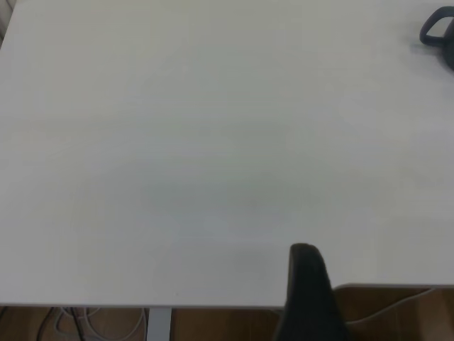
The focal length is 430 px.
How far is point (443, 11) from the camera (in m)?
0.553
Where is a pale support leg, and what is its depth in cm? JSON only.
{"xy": [159, 316], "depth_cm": 124.1}
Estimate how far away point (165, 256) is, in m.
0.469
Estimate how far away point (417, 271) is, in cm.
45.9
